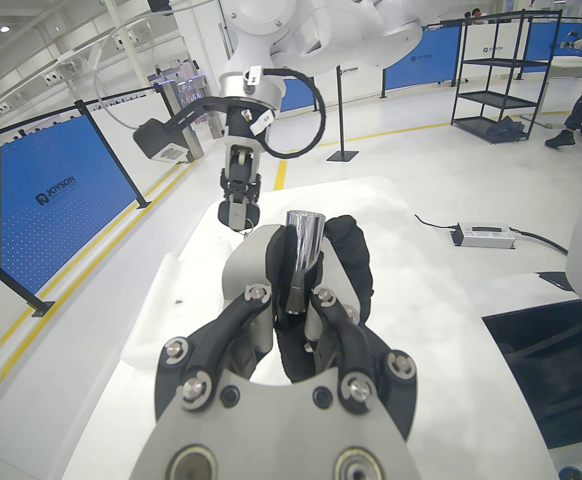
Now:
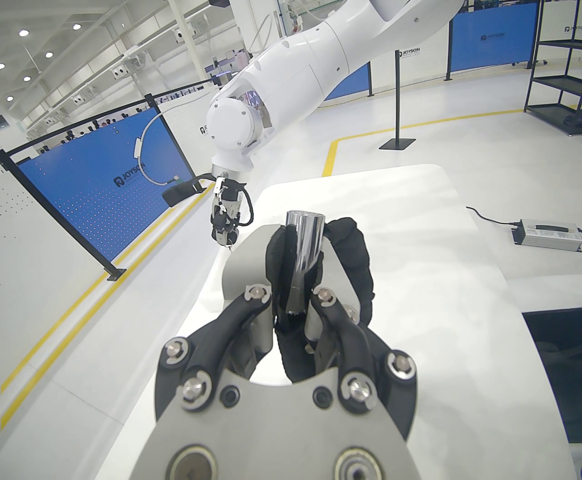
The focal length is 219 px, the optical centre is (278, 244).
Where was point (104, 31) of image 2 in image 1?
[36, 34]
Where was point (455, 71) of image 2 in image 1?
[389, 89]
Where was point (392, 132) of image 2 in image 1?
[337, 145]
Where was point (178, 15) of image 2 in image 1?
[118, 22]
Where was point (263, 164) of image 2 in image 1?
[213, 176]
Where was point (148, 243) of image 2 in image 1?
[81, 268]
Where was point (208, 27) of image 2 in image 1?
[151, 36]
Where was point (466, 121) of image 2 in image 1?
[402, 135]
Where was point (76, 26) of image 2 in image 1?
[4, 28]
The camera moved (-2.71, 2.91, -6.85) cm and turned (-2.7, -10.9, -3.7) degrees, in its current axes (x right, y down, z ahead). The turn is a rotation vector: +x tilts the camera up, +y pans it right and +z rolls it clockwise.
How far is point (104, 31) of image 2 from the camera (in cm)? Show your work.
In image 1: (36, 34)
Lens distortion: too large to triangulate
Depth by eye ≈ 392.7 cm
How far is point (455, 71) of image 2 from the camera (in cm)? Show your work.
In image 1: (389, 89)
Lens distortion: too large to triangulate
Depth by eye ≈ 369.3 cm
